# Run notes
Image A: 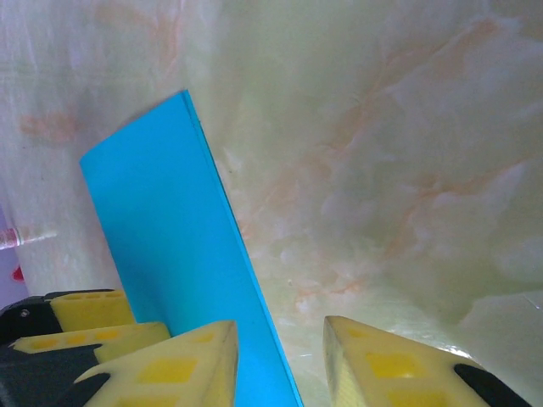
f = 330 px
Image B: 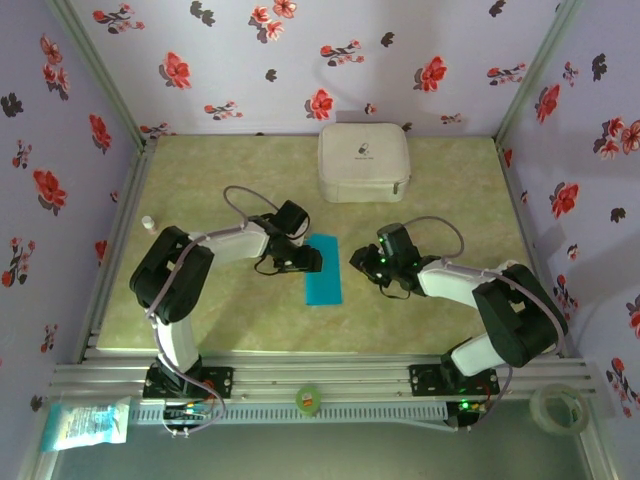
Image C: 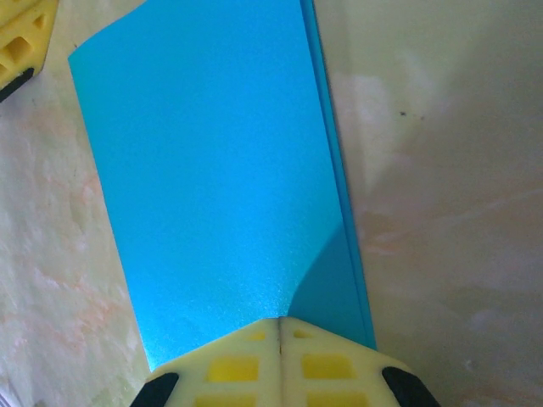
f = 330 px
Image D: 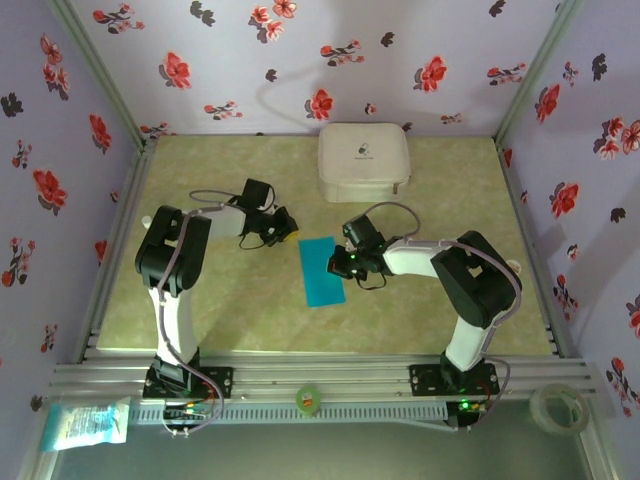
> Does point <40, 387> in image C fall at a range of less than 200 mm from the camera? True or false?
false
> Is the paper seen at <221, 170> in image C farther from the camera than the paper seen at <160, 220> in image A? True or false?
false
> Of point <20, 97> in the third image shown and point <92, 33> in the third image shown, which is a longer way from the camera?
point <20, 97> in the third image shown
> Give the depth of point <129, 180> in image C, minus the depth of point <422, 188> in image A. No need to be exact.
28 mm
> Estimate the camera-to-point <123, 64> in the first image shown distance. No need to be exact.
183 mm
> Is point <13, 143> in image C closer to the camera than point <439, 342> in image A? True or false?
false
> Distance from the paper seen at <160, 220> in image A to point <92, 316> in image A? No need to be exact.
86 mm
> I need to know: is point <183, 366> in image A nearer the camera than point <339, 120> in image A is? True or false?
true
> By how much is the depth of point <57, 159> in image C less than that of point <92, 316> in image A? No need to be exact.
47 mm
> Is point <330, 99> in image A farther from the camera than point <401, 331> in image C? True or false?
true
